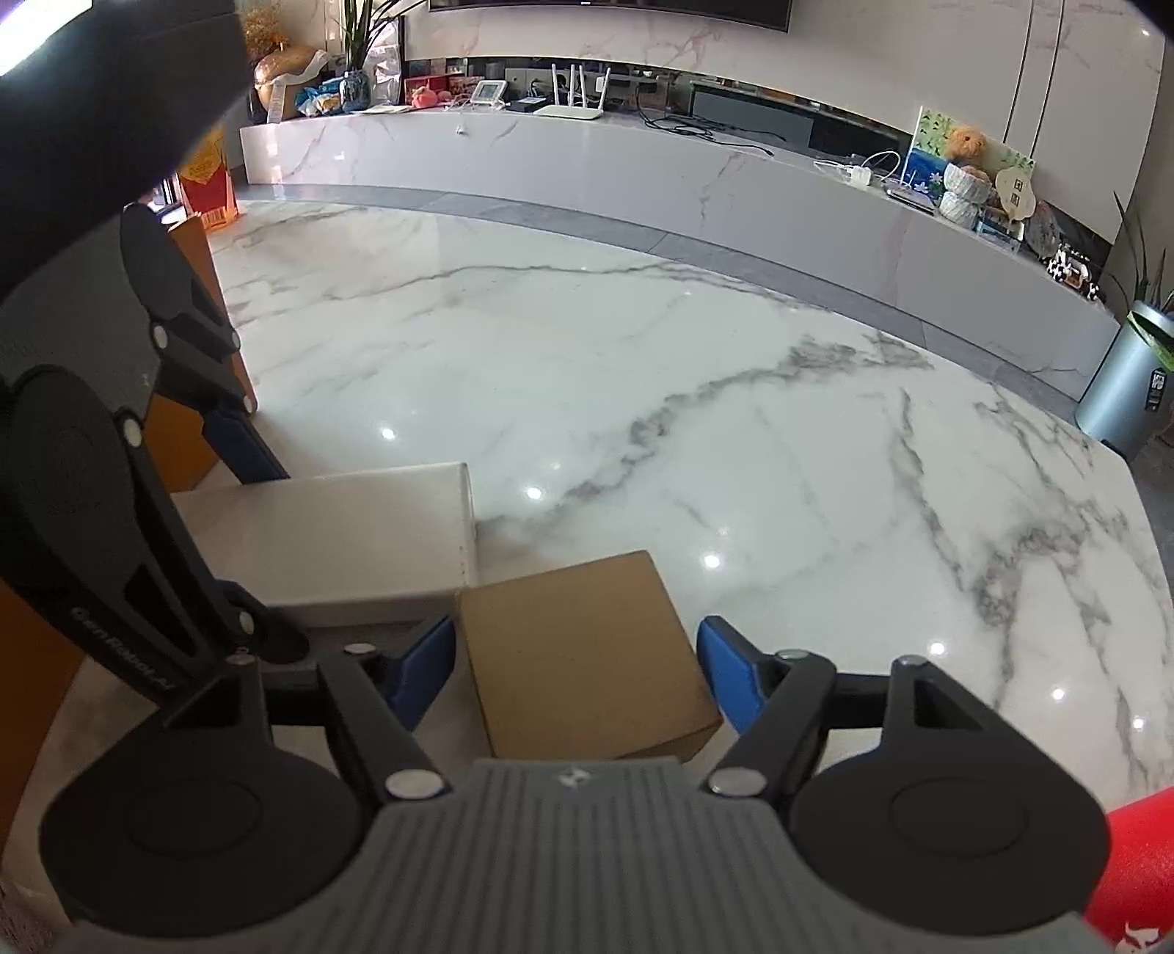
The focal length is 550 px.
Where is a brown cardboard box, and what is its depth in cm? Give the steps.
Pixel: (580, 657)
Opposite edges: (479, 697), (691, 649)
Apparent size = sqrt((691 - 479)**2 + (697 - 649)**2) = 217 px
True size ~ 5.0 cm
Depth = focal length * true size / apparent size = 550 * 5.0 / 217 = 12.7 cm
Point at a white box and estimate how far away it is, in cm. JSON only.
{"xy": [376, 544], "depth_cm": 16.9}
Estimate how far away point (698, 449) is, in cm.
24.7
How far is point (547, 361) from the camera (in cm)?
28.8
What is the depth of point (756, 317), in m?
0.336
